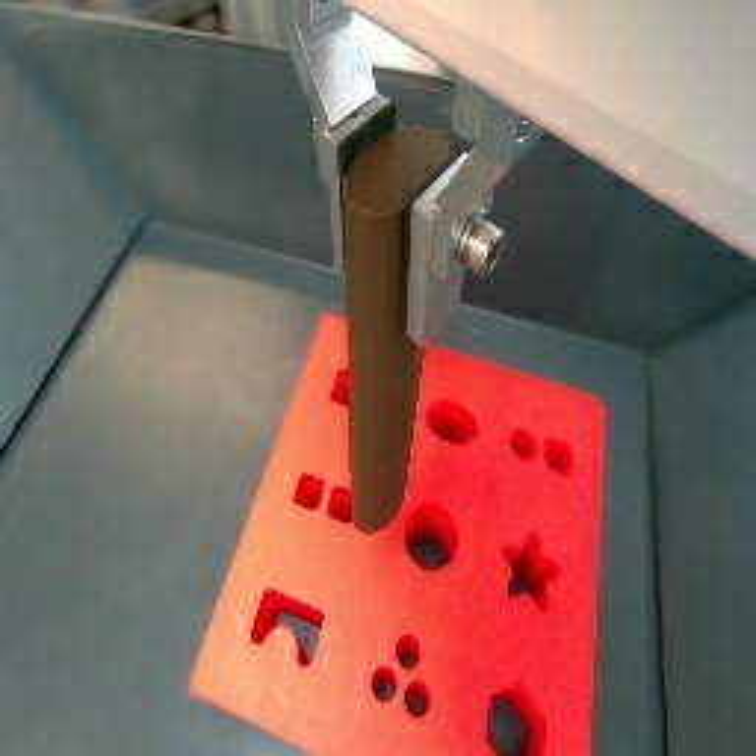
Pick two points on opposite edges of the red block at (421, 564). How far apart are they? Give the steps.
True span ≈ 22.8 cm
Edges: (252, 514), (595, 615)
Span in the image = sqrt((595 - 252)^2 + (615 - 514)^2) = 358 px
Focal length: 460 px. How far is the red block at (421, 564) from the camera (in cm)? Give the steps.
Depth = focal length * true span / span in the image = 460 * 22.8 / 358 = 29.3 cm
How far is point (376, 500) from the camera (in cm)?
20.6
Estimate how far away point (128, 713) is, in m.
0.313
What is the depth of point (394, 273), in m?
0.125
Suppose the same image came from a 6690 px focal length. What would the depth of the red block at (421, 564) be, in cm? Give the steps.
Depth = focal length * true span / span in the image = 6690 * 22.8 / 358 = 426.1 cm
